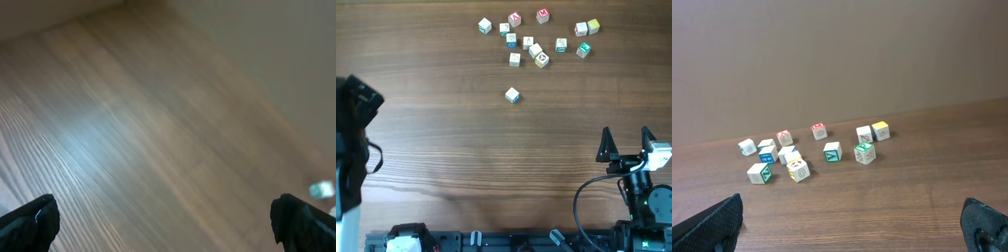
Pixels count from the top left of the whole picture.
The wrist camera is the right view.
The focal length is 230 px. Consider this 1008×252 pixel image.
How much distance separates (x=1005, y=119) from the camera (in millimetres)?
464

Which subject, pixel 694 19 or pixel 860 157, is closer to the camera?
pixel 860 157

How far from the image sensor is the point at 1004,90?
54.7 centimetres

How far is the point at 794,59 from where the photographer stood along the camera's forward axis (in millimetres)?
585

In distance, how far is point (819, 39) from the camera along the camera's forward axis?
1.812 ft

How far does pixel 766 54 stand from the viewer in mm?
586

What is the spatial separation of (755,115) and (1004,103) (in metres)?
0.66

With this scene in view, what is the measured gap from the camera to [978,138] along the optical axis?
1.393 ft

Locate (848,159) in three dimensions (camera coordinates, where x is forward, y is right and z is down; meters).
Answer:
(0.466, 0.019, 0.068)

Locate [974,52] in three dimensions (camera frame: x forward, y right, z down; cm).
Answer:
(51.8, 32.0, -17.3)

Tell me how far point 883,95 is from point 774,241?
1.388 ft

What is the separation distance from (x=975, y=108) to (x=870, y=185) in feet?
1.15

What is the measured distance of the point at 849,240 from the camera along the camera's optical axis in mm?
294

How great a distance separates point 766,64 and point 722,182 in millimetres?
304

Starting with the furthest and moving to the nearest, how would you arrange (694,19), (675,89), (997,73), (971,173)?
(675,89) → (694,19) → (997,73) → (971,173)

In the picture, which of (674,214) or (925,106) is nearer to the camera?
(674,214)

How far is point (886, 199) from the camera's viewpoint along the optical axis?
343 mm
